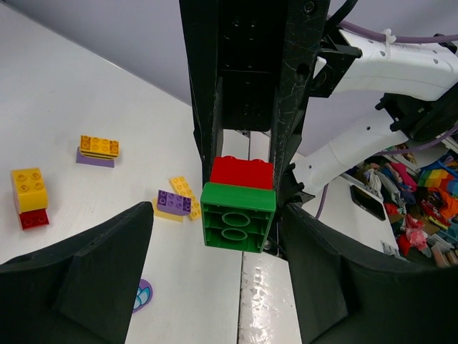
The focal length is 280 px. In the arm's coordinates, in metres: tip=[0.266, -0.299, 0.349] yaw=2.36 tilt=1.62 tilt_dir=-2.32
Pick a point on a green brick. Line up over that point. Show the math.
Green brick: pixel (237, 213)
Going straight down, the gripper lands at: (215, 208)
Gap right in the image ≈ -0.002 m
Gap up in the image ≈ -0.019 m
Image right, in the arm's axes = (cos(yaw), sin(yaw)) = (cos(2.36), sin(2.36)) = (-0.710, 0.704)
Image up, in the arm's axes = (-sin(yaw), cos(yaw)) = (-0.704, -0.710)
Move = gap right × image right + gap up × image up = -0.002 × (-0.710, 0.704) + (-0.019) × (-0.704, -0.710) = (0.015, 0.012) m
Target = tip + move = (0.266, -0.299) + (0.015, 0.012) = (0.281, -0.287) m
Distance to move = √(0.015² + 0.012²) = 0.019 m
Lined up before moving (within 0.02 m)? 0.019 < 0.02, so yes
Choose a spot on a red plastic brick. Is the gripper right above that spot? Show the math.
Red plastic brick: pixel (231, 171)
Going straight down, the gripper lands at: (215, 208)
Gap right in the image ≈ -0.003 m
Gap up in the image ≈ 0.008 m
Image right, in the arm's axes = (cos(yaw), sin(yaw)) = (cos(2.36), sin(2.36)) = (-0.710, 0.704)
Image up, in the arm's axes = (-sin(yaw), cos(yaw)) = (-0.704, -0.710)
Move = gap right × image right + gap up × image up = -0.003 × (-0.710, 0.704) + 0.008 × (-0.704, -0.710) = (-0.004, -0.008) m
Target = tip + move = (0.266, -0.299) + (-0.004, -0.008) = (0.262, -0.307) m
Distance to move = √((-0.004)² + (-0.008)²) = 0.009 m
Lined up (within 0.02 m)? 0.009 < 0.02, so yes
